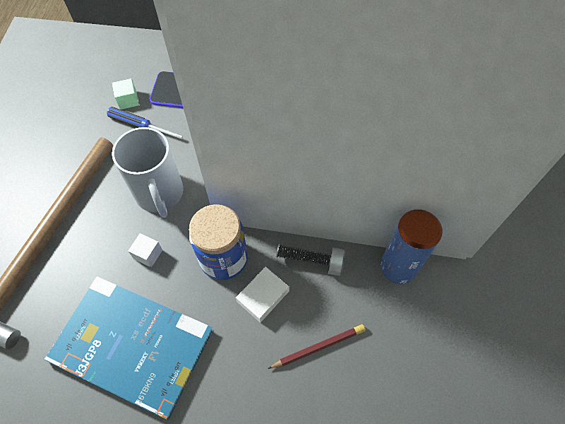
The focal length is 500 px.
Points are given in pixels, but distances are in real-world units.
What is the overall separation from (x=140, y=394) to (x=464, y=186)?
0.467 m

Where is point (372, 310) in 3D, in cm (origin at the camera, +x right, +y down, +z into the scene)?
(12.5, 13.7, 69.3)

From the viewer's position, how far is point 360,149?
52.9cm

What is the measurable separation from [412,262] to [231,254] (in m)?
0.232

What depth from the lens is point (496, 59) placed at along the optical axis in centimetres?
39.4

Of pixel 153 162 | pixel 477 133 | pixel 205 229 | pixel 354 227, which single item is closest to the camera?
pixel 477 133

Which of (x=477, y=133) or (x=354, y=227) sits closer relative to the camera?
(x=477, y=133)

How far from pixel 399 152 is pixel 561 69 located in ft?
0.557

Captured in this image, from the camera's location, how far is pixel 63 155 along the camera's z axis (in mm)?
812

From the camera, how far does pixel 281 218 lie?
0.707 metres

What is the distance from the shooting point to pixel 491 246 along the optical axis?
0.736 meters

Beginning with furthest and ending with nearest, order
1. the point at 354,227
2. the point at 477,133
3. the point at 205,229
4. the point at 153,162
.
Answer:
1. the point at 153,162
2. the point at 354,227
3. the point at 205,229
4. the point at 477,133

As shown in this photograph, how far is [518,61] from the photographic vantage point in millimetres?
392

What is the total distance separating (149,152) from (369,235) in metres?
0.349

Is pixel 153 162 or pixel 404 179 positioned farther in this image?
pixel 153 162

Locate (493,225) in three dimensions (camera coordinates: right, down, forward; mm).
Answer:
(265, 17, 627)

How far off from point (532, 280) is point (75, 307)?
2.126 ft

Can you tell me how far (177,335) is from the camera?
2.174 feet

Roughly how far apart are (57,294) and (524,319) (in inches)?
25.66

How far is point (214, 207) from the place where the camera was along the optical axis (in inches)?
25.38

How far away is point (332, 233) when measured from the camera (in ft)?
2.373

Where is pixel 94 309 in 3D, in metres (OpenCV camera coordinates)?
(-0.255, 0.132, 0.679)

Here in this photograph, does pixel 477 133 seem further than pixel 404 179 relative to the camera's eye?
No
